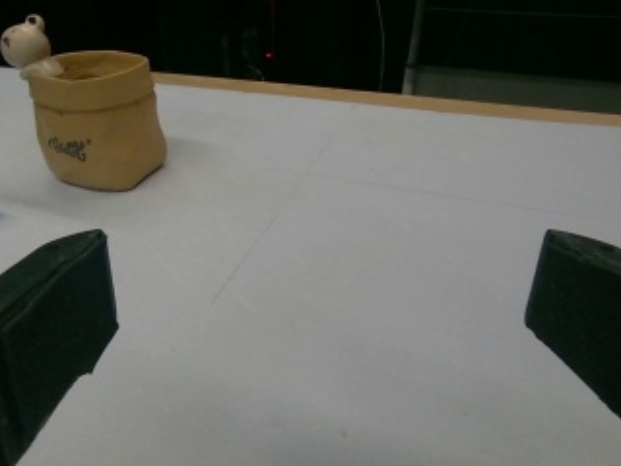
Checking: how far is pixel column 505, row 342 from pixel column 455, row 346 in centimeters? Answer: 2.2
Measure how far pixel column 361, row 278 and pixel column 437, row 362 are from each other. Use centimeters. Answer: 5.6
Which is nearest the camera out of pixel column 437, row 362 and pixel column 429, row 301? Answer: pixel column 437, row 362
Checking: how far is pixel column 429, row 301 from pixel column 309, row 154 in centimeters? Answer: 16.6
